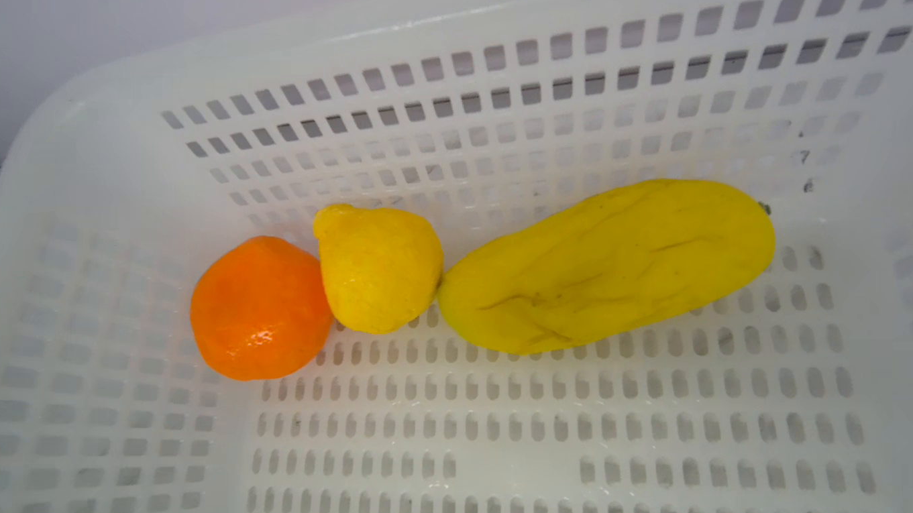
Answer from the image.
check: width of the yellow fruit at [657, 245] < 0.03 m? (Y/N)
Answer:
N
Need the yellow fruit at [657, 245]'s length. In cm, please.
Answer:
A ruler laid along the yellow fruit at [657, 245] would read about 12.2 cm.
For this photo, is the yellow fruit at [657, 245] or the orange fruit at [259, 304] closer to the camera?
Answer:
Between the yellow fruit at [657, 245] and the orange fruit at [259, 304], the one that comes first in depth is the yellow fruit.
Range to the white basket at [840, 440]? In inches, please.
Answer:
In this image, the depth of the white basket at [840, 440] is roughly 6.6 in.
